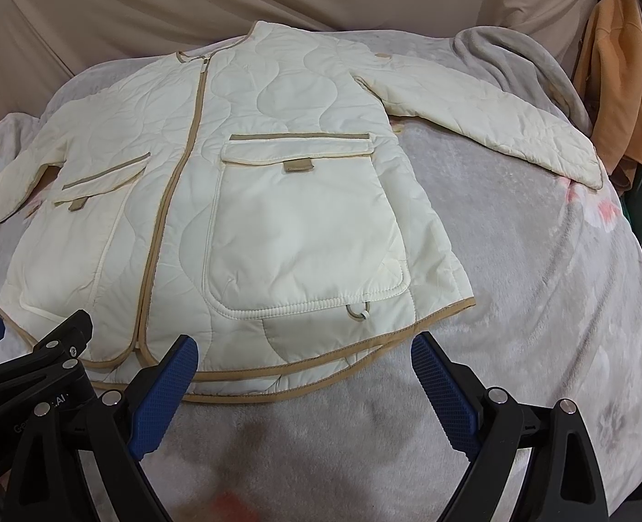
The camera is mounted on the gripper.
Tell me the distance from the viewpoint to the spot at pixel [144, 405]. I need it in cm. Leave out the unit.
6.4
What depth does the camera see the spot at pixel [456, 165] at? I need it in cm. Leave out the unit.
30.1
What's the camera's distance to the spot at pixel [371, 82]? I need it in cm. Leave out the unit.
37.3
